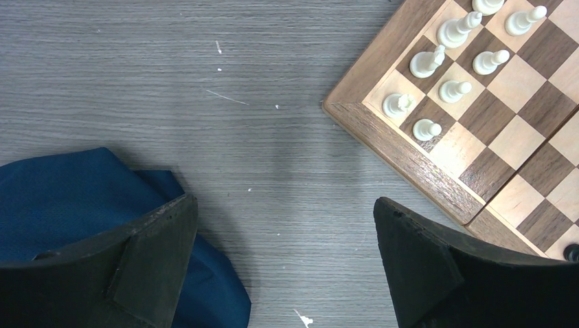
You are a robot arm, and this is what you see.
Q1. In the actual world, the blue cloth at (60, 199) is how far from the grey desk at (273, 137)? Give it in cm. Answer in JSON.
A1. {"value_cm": 15.7}

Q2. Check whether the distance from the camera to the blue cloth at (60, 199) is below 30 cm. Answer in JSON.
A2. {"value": true}

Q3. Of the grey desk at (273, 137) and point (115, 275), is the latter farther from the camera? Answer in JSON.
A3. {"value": false}

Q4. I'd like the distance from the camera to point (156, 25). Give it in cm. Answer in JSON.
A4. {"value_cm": 24.2}

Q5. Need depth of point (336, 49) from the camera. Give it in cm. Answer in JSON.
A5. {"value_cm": 23.8}

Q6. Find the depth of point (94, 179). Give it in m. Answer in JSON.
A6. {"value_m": 0.213}

